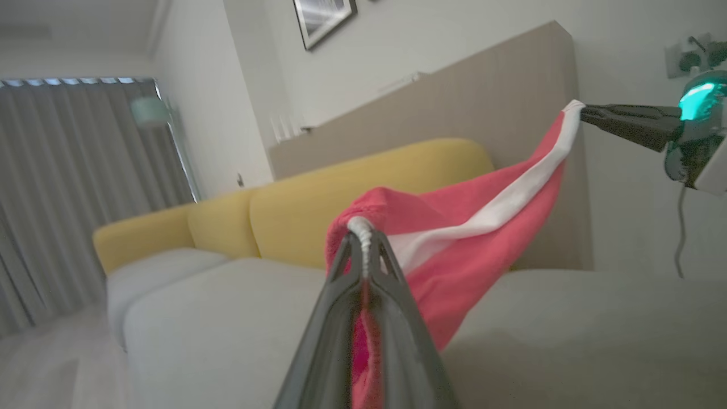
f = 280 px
<question>Distance of the beige panel at pixel x=483, y=96 from the lens?</question>
<answer>802 mm.</answer>
<question>I need to know: is the spot at x=492, y=69 nearer the camera than the spot at x=82, y=73 is?</question>
<answer>Yes.</answer>
<question>Find the depth of the grey seat cushions at pixel x=227, y=318.</question>
<answer>688 mm.</answer>
